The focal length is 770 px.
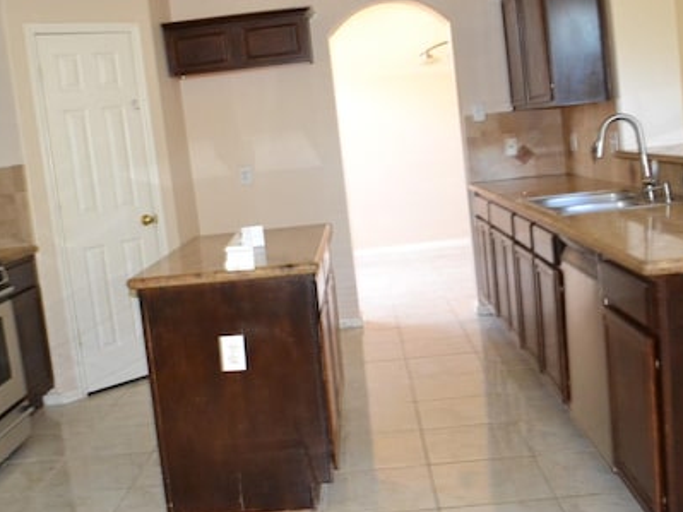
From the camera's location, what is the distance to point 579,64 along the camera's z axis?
4067mm

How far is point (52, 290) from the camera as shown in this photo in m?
4.16

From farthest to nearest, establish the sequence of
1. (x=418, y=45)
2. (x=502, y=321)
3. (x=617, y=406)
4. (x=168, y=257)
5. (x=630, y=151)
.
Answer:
(x=418, y=45)
(x=502, y=321)
(x=630, y=151)
(x=168, y=257)
(x=617, y=406)

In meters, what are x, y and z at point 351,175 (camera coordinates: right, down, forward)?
(0.10, -0.84, 7.98)

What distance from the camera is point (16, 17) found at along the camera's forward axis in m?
3.95

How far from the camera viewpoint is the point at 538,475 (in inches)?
115

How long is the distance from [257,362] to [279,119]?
2838 millimetres

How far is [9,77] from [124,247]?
3.72ft

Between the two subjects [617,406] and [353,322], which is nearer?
[617,406]

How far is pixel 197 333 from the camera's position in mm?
2685

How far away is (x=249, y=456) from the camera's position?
2759 millimetres

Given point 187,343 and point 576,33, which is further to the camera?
point 576,33

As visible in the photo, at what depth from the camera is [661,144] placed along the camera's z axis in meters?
4.03

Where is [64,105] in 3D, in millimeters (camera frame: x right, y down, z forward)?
(-1544, -838, 4161)

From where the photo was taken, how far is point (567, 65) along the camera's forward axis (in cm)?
407

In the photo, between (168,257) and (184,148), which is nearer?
(168,257)

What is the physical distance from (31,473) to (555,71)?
323cm

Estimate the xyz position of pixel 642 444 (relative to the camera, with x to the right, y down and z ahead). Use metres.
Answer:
(0.87, 0.54, 2.30)

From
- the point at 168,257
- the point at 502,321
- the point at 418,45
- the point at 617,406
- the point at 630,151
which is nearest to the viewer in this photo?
the point at 617,406

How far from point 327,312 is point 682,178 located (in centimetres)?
163

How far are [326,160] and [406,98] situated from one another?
9.39 feet

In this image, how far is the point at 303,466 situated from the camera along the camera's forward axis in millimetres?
2756

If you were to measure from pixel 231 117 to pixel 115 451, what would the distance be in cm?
254
